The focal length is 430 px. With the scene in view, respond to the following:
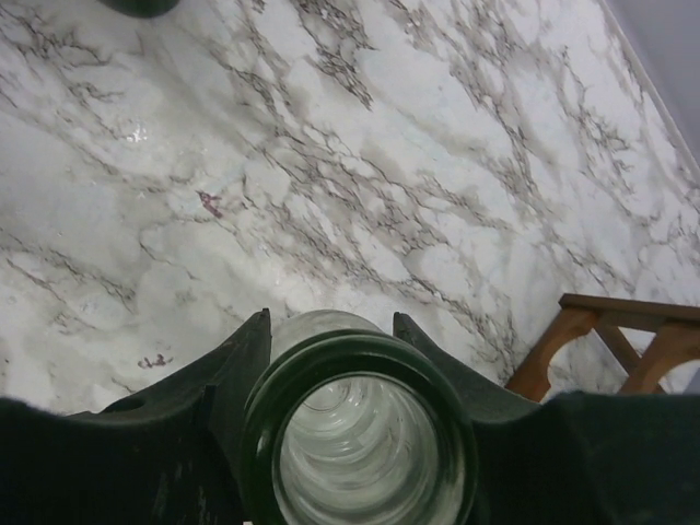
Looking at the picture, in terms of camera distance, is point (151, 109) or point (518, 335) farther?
point (518, 335)

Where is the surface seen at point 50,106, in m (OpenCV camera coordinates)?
(-0.221, -0.116, 0.309)

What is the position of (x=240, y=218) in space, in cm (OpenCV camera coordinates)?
(-9.5, -4.0, 36.0)

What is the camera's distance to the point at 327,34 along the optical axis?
38.2cm

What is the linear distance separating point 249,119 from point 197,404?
326 mm

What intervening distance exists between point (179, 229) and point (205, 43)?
153mm

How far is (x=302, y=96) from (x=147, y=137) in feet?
0.437

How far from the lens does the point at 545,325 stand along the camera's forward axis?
0.484 m

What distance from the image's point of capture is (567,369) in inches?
19.64

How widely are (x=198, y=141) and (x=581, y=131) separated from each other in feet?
1.391

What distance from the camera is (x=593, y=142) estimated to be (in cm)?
50.4

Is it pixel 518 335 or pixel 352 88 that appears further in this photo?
pixel 518 335

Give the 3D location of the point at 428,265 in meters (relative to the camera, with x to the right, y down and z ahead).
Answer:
(0.074, 0.000, 0.427)

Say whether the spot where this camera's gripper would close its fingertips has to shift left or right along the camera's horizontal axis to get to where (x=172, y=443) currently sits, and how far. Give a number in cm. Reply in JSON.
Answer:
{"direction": "left", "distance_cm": 2.2}

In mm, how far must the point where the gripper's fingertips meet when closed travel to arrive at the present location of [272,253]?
233

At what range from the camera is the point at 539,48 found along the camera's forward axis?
1.545 feet

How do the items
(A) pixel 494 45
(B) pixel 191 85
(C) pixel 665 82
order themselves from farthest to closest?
(C) pixel 665 82, (A) pixel 494 45, (B) pixel 191 85

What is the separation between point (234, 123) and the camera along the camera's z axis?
1.167 feet

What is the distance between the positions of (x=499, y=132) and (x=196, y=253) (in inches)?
12.95

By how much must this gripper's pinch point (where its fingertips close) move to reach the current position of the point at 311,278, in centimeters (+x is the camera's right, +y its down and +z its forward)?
(-3.2, -0.8, 23.5)

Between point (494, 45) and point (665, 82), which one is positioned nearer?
point (494, 45)

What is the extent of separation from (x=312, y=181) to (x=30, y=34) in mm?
228

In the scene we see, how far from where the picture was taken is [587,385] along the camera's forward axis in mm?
512

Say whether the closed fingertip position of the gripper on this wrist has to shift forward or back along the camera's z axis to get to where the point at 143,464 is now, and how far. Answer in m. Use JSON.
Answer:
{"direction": "back", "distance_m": 0.093}

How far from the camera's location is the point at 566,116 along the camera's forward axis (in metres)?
0.487

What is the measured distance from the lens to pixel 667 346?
364mm

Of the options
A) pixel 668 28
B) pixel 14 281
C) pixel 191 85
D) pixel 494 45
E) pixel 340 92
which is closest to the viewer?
pixel 14 281
